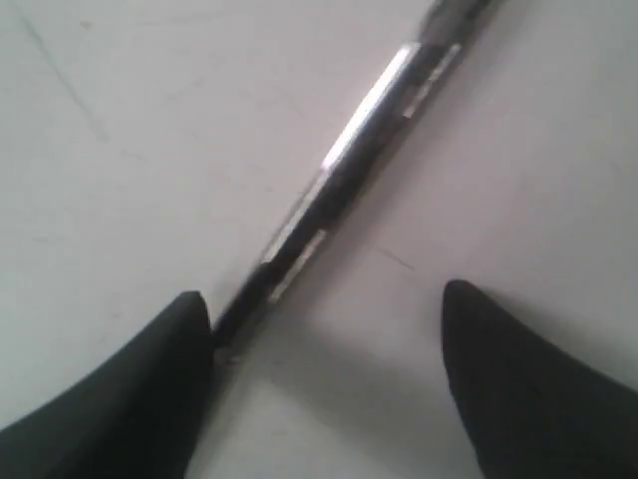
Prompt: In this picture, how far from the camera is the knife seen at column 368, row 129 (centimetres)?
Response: The knife seen at column 368, row 129 sits 11.4 cm from the camera.

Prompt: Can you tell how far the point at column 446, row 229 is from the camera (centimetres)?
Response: Relative to the camera, the point at column 446, row 229 sits at a depth of 11.8 cm.

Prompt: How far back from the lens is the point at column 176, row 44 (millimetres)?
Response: The point at column 176, row 44 has a depth from the camera of 115 mm.

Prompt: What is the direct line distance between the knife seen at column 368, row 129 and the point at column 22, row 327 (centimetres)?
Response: The direct distance between the knife seen at column 368, row 129 and the point at column 22, row 327 works out to 10.5 cm.

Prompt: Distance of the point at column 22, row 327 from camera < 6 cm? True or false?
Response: false

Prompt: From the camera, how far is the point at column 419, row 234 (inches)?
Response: The point at column 419, row 234 is at a depth of 4.7 in.

